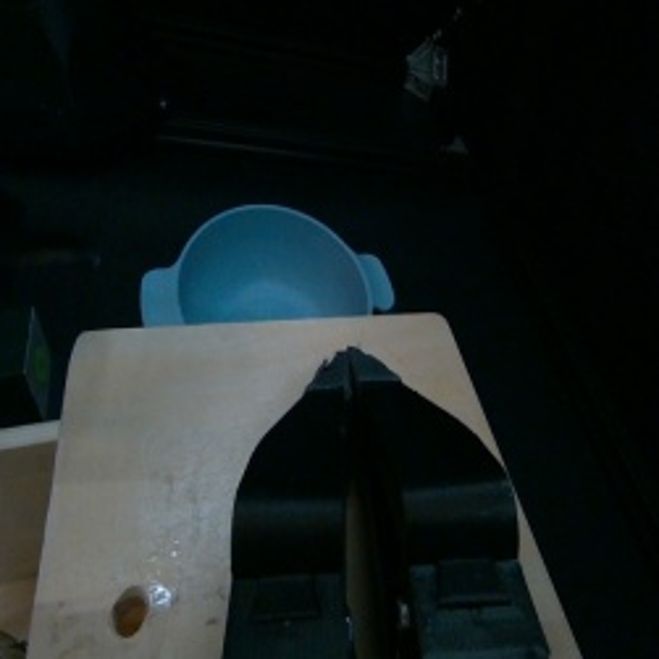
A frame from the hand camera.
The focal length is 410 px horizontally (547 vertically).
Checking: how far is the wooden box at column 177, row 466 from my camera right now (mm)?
approx. 112 mm

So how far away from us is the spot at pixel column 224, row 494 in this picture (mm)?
approx. 110 mm

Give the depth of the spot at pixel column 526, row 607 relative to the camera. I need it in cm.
approx. 6.7 cm

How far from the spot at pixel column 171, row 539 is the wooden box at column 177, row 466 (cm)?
approx. 1.5 cm

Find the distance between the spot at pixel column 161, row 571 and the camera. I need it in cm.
approx. 9.8 cm

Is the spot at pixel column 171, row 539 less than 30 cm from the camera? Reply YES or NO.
YES

